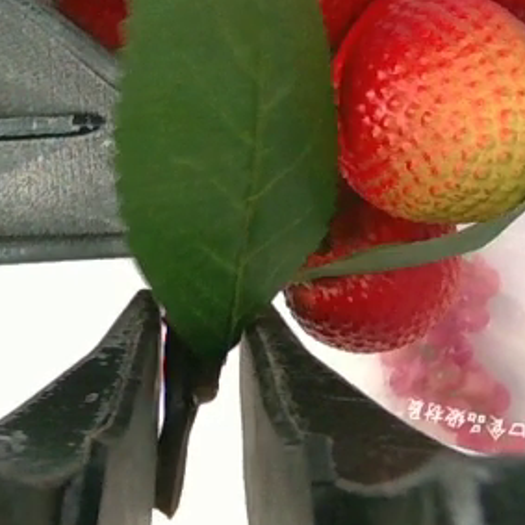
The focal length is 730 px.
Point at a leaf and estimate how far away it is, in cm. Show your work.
Position in the image: (232, 93)
Edges: (123, 80), (328, 75)
Size in the image = sqrt((328 - 123)**2 + (80 - 75)**2) = 205 px
True size ~ 2.9 cm
Depth = focal length * true size / size in the image = 730 * 2.9 / 205 = 10.3 cm
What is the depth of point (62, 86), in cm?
13.5
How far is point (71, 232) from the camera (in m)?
0.134
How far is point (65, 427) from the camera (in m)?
0.080
